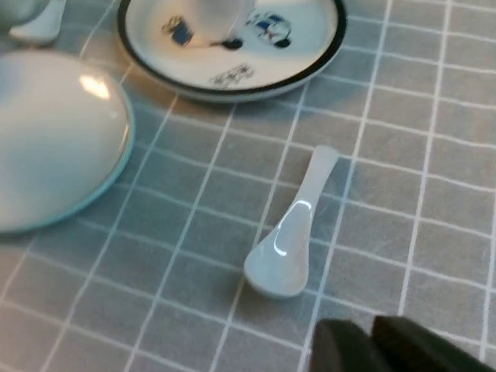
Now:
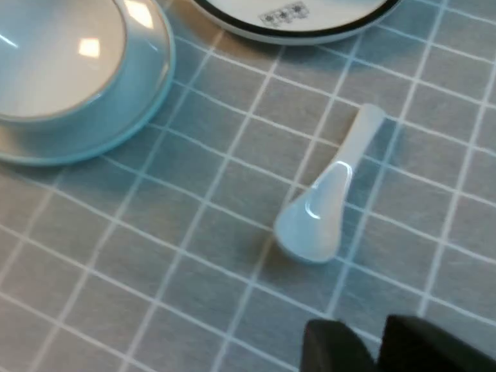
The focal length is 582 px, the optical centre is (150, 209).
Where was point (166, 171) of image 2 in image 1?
[137, 225]
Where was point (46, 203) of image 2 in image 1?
[21, 266]
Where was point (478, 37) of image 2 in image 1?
[415, 76]
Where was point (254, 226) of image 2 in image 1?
[225, 269]
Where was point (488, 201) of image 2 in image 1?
[446, 224]
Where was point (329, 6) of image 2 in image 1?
[272, 63]
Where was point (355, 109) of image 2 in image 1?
[309, 151]
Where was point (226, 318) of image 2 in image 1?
[205, 360]
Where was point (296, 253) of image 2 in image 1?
[268, 290]
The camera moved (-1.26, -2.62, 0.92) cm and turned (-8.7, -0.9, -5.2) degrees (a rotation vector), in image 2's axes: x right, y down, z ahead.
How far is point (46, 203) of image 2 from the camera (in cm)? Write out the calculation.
Match in image 1: (21, 266)
Lens distortion: small
With the camera's turn undone = (21, 266) rotated by (8.7, 0.9, 5.2) degrees = (30, 166)
Parallax in y = 166 - 203 = -37 px
Pixels from centre = 166 - 209 = -43 px
Depth = (focal length · move down - pixels from centre · move ahead) / parallax = (582 · (-2.62) - (-43) · 0.92) / (-37) = (-1524.84 - (-39.56)) / (-37) = -1485.28 / (-37) = 40.1 cm
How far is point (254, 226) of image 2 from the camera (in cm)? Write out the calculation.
Match in image 1: (225, 269)
Lens distortion: small
With the camera's turn undone = (225, 269) rotated by (8.7, 0.9, 5.2) degrees = (232, 187)
Parallax in y = 187 - 226 = -39 px
Pixels from centre = 187 - 209 = -22 px
Depth = (focal length · move down - pixels from centre · move ahead) / parallax = (582 · (-2.62) - (-22) · 0.92) / (-39) = (-1524.84 - (-20.24)) / (-39) = -1504.6 / (-39) = 38.6 cm
